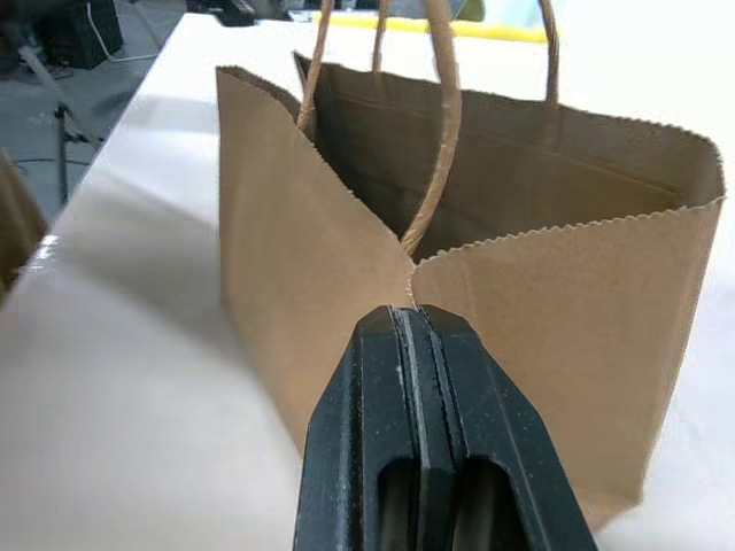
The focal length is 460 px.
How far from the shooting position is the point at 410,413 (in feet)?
0.20

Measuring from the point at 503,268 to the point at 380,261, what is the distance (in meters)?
0.03

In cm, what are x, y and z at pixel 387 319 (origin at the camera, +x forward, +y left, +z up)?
(8.1, -0.5, -0.8)

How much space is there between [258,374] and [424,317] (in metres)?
0.16

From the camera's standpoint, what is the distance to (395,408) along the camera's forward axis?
6.2 centimetres

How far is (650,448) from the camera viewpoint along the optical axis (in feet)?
0.52

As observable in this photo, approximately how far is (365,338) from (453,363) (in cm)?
1.5

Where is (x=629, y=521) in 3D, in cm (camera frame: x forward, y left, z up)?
(18.2, -10.9, -10.0)

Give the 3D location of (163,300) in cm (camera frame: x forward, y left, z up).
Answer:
(25.6, 11.2, -1.3)

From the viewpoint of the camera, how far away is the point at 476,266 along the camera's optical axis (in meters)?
0.11

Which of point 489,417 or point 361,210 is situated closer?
point 489,417

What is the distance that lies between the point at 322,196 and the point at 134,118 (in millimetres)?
364

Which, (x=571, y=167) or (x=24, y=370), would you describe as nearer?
(x=571, y=167)

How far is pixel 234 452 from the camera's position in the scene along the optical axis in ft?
0.64

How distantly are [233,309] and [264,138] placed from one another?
0.10m

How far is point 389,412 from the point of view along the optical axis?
0.06 meters

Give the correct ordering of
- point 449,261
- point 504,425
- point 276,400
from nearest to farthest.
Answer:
point 504,425, point 449,261, point 276,400

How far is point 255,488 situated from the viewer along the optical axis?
0.607 ft

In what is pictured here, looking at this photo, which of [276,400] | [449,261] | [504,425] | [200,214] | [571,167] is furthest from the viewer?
[200,214]

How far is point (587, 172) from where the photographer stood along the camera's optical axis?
147 mm

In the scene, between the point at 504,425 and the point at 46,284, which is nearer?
the point at 504,425

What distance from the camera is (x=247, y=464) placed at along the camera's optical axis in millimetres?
192

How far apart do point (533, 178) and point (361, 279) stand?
8.4 cm
